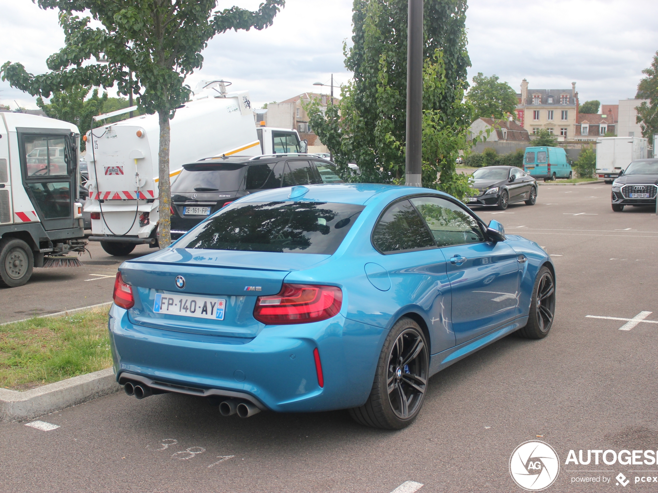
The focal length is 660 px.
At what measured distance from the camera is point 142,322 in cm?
393

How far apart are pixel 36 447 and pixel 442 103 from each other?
21.7 ft

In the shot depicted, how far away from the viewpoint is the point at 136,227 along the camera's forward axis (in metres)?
12.4

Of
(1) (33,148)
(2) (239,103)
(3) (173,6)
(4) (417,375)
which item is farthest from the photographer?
(2) (239,103)

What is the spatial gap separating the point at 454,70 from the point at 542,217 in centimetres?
1251

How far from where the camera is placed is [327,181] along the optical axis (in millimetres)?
12531

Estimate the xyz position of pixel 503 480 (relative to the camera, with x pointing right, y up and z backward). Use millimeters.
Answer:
(900, -1206, -3392)

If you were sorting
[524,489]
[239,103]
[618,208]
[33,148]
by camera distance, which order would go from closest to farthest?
[524,489] → [33,148] → [239,103] → [618,208]

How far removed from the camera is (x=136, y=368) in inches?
154

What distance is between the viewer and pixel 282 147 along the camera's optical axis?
16.8 m

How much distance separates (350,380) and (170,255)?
142cm

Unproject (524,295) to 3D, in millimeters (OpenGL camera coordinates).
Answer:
(1740, -438, -5857)

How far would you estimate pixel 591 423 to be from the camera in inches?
161

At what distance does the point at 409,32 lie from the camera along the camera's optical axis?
736 cm

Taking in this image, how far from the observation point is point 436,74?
8.50 meters

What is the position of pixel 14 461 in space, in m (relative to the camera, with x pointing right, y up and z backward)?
(-1.78, -1.22, -3.71)

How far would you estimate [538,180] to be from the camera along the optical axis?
46395mm

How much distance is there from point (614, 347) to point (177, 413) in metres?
3.88

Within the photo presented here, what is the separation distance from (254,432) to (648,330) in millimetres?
4398

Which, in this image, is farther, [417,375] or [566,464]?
[417,375]

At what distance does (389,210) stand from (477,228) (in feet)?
4.13

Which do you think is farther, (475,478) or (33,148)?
(33,148)
